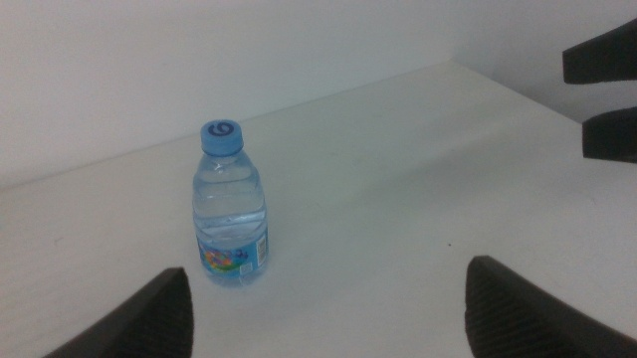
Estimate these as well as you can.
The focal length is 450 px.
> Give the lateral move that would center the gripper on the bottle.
left by 7.7 cm
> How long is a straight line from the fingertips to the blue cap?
25.2 cm
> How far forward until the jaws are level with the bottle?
24.2 cm
